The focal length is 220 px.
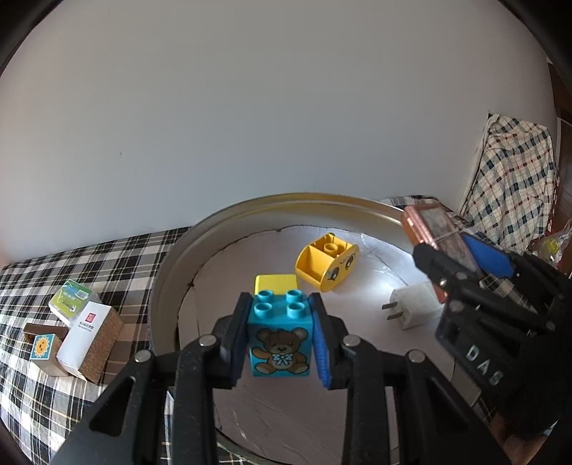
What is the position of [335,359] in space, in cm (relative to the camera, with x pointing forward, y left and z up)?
(6.9, -2.0, -4.1)

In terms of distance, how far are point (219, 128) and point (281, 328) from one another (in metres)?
0.276

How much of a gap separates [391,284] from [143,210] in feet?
1.173

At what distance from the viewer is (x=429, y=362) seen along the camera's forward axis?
2.24 inches

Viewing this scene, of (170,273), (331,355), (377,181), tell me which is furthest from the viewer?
(377,181)

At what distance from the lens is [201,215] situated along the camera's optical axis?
0.328 m

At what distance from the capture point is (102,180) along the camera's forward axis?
24.7 centimetres

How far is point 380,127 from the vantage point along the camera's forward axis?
31.6 cm

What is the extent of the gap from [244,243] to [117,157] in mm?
238

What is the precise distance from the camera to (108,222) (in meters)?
0.283

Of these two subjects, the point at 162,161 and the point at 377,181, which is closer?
the point at 162,161

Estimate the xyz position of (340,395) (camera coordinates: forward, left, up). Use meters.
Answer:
(0.124, -0.043, -0.106)

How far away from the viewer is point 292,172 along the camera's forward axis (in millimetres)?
330

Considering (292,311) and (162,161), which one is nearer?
(292,311)

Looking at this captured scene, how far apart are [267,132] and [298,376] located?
297 millimetres

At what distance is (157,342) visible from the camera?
0.100 m

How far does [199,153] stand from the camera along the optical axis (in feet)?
0.911

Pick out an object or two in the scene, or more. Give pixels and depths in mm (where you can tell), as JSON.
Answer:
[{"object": "checked cloth", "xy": [118, 258], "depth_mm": 258}, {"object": "teddy bear", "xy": [279, 343], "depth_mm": 98}, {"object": "yellow block", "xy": [276, 284]}, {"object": "round metal tray", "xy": [215, 224], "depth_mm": 212}, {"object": "white charger plug", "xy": [411, 308], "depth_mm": 155}, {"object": "white carton", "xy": [89, 340]}]
